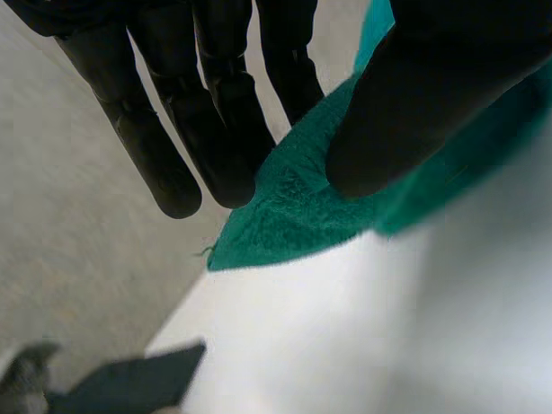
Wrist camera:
Using depth, how far is the point at [536, 258] from the point at [523, 226]?
3.0 centimetres
How far into the scene is the point at [123, 321], counting from the camera?
60.6 centimetres
Ranking the point at [523, 226] and the point at [124, 334] by distance from the camera, which comes out farther?
The point at [124, 334]
